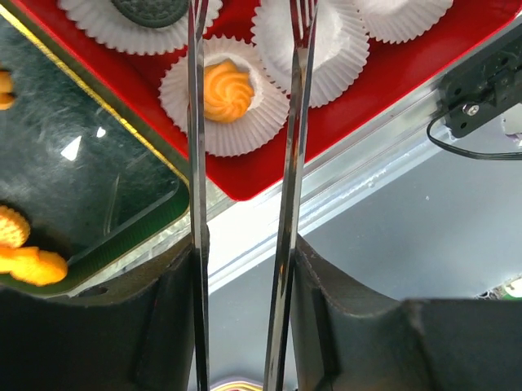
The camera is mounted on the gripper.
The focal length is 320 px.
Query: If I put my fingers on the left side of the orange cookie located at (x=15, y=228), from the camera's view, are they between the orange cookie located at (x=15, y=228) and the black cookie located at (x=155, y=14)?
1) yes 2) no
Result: 2
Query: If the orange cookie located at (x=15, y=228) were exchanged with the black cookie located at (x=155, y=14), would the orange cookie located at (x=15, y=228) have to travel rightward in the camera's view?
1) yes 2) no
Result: 1
